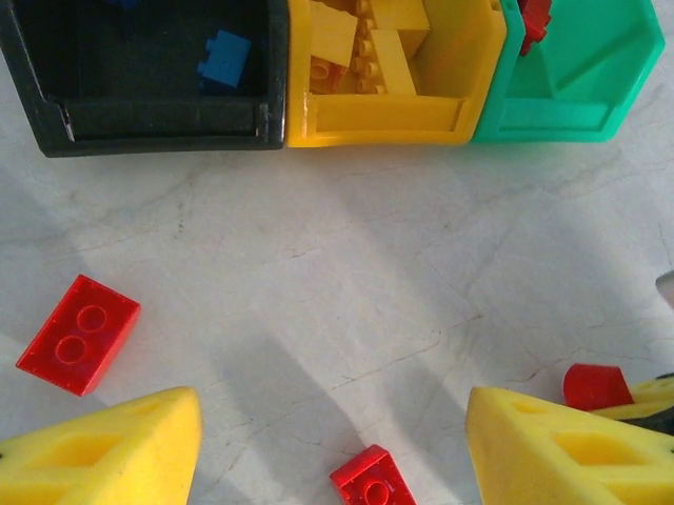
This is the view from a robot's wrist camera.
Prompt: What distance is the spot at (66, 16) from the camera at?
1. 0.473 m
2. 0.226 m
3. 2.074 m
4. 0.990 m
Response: 2

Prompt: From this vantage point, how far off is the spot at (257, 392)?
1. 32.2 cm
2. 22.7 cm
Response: 2

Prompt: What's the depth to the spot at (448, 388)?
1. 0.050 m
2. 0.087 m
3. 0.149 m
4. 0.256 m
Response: 4

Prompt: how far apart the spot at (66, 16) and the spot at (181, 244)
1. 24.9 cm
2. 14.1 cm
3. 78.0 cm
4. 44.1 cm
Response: 2

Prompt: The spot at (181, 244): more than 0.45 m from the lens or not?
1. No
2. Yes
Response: 1

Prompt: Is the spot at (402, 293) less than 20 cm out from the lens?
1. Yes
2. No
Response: 2

